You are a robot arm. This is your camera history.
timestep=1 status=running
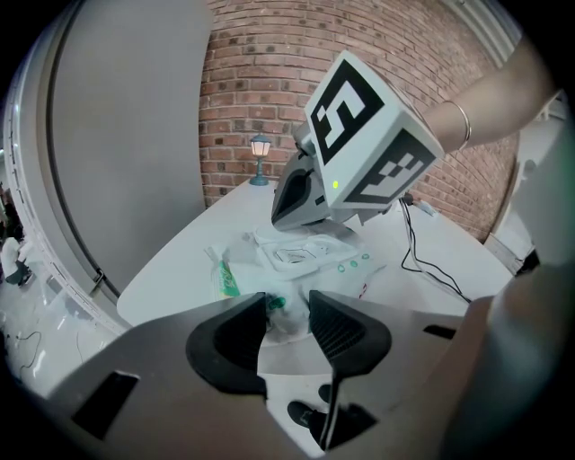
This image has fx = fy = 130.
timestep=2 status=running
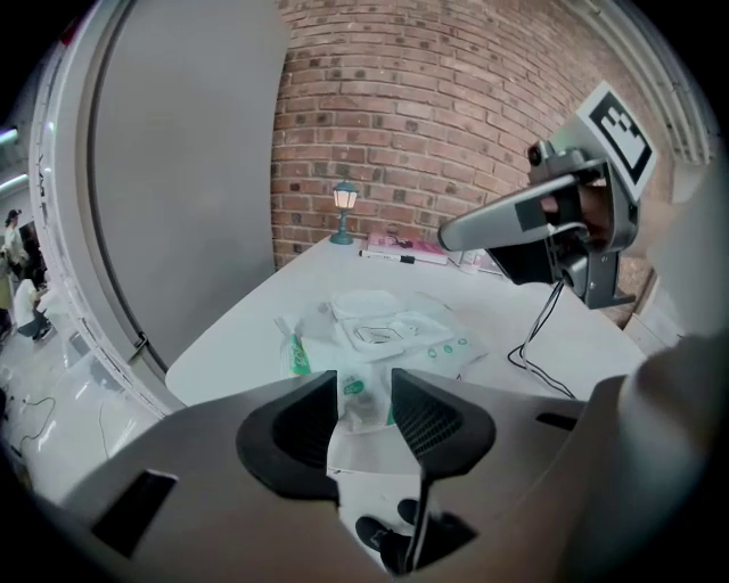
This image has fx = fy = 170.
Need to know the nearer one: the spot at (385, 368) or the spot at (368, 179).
The spot at (385, 368)
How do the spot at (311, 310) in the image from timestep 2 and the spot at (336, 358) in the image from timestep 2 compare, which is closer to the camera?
The spot at (336, 358) in the image from timestep 2
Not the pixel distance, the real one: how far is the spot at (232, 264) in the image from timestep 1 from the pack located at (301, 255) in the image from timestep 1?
6.7 centimeters
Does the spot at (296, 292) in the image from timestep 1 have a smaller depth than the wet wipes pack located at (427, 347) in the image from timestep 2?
Yep
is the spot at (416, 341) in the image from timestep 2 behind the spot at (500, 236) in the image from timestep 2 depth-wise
Yep
